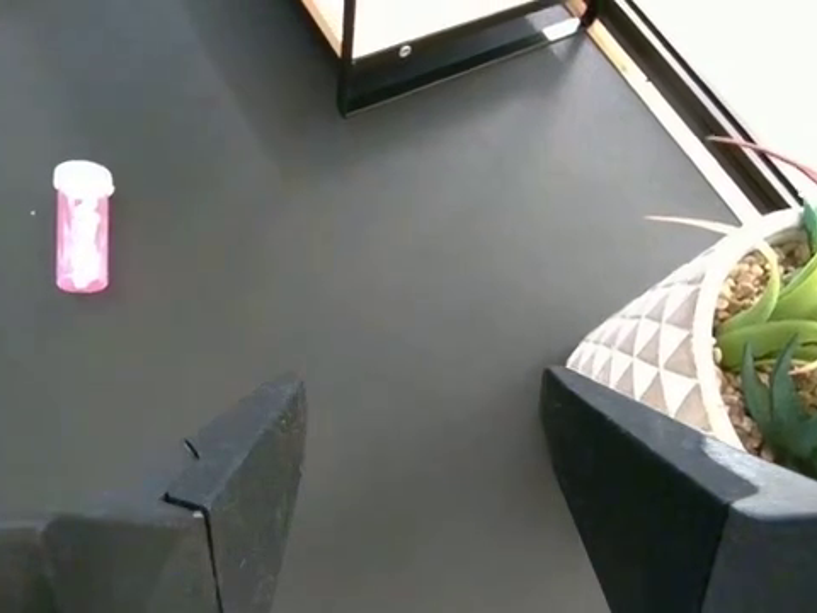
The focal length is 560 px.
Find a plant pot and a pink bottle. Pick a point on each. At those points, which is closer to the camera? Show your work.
Plant pot: pixel (644, 355), depth ≈ 20.2 cm
Pink bottle: pixel (84, 177), depth ≈ 28.0 cm
Depths: 20.2 < 28.0
Answer: plant pot
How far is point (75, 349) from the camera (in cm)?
26.9
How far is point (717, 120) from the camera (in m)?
0.357
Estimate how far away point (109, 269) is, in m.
0.286
